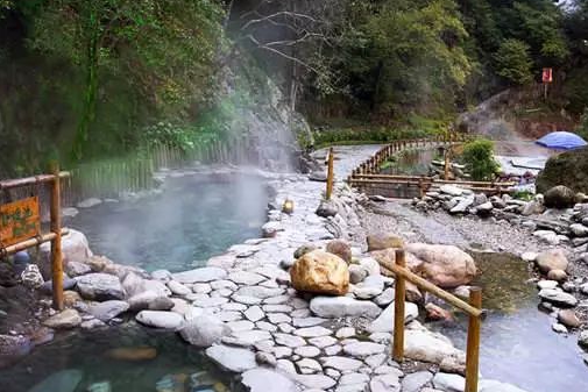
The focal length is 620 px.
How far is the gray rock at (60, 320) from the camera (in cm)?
607.0
